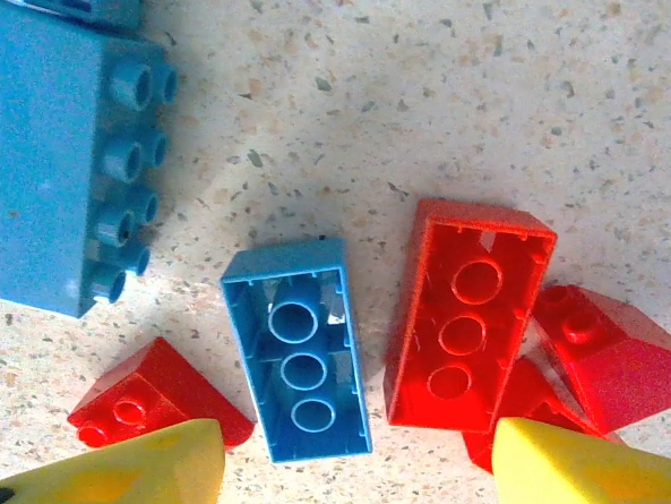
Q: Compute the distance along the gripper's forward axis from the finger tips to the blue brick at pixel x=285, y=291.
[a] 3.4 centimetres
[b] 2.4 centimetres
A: [a] 3.4 centimetres
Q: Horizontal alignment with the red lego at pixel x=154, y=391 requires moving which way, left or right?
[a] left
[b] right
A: [a] left
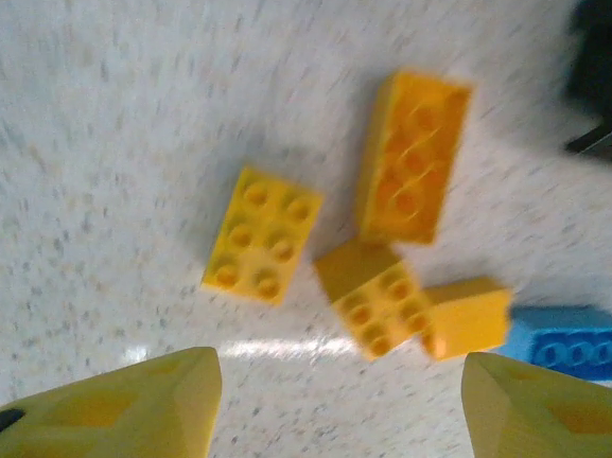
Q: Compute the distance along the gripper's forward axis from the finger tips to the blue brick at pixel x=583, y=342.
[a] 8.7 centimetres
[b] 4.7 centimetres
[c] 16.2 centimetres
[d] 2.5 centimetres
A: [a] 8.7 centimetres
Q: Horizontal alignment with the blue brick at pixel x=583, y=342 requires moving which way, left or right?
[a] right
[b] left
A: [a] right
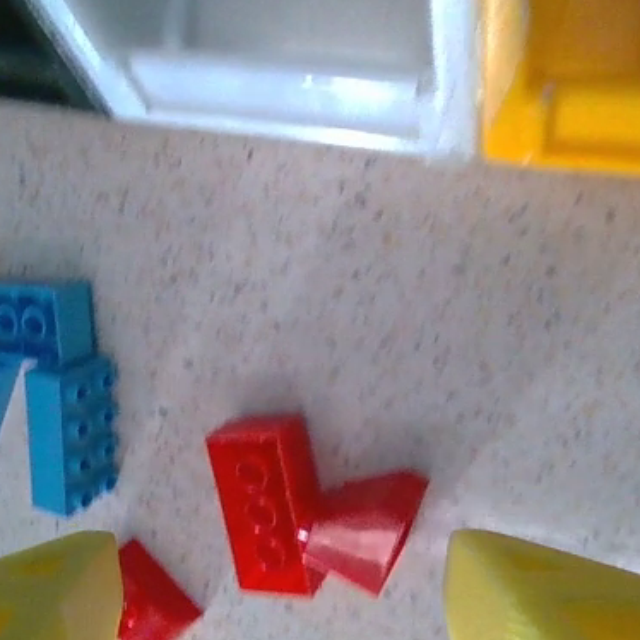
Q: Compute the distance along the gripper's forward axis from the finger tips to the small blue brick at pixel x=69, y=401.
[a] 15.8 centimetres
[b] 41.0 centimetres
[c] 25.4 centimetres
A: [a] 15.8 centimetres
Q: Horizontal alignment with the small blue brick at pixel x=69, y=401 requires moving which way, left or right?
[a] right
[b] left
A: [b] left
